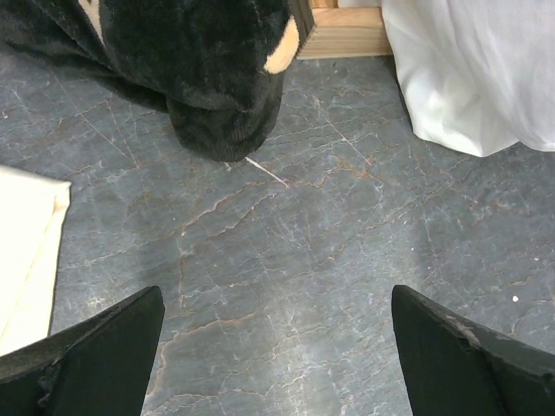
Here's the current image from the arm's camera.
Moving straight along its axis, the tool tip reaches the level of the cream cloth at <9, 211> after 119 mm.
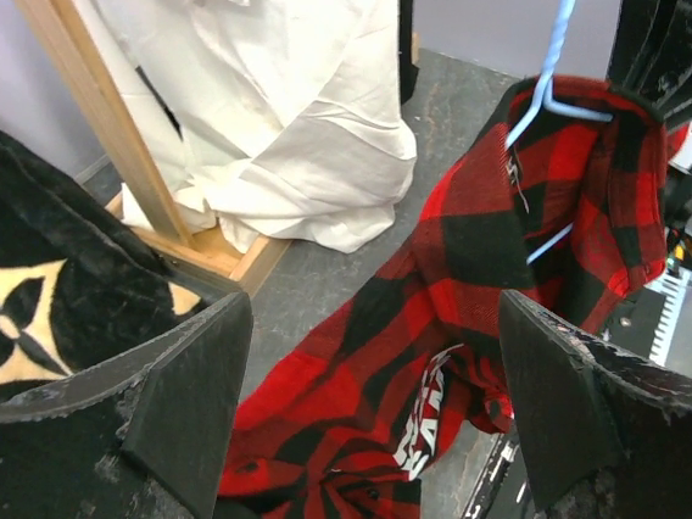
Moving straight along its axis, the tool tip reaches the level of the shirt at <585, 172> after 125 mm.
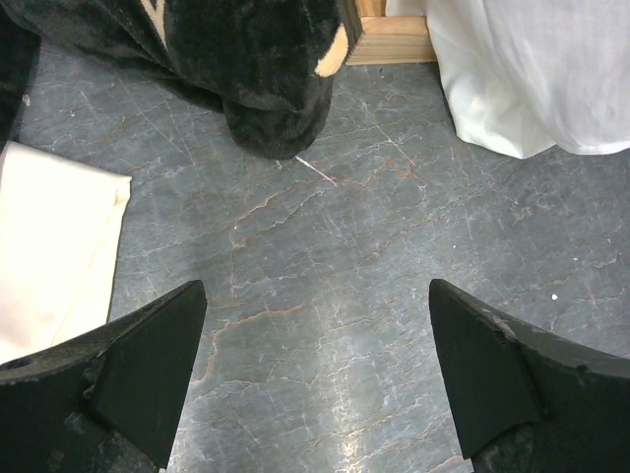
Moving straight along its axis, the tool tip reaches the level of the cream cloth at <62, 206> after 126 mm.
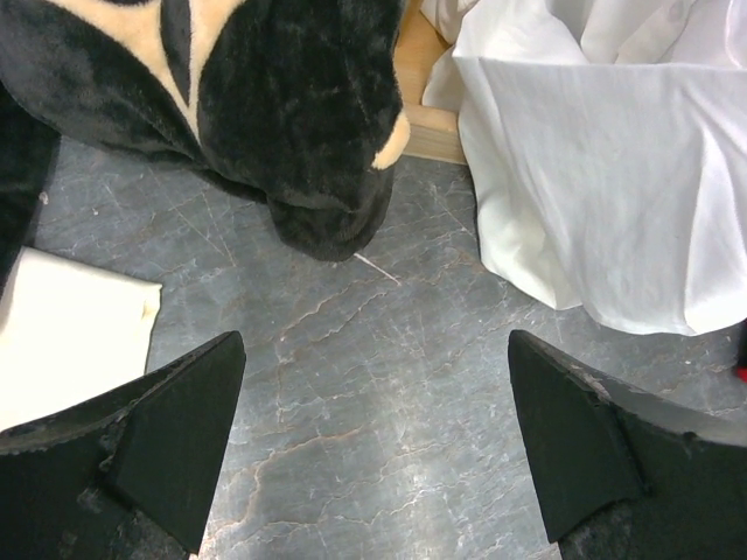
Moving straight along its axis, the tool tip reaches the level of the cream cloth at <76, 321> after 91 mm.
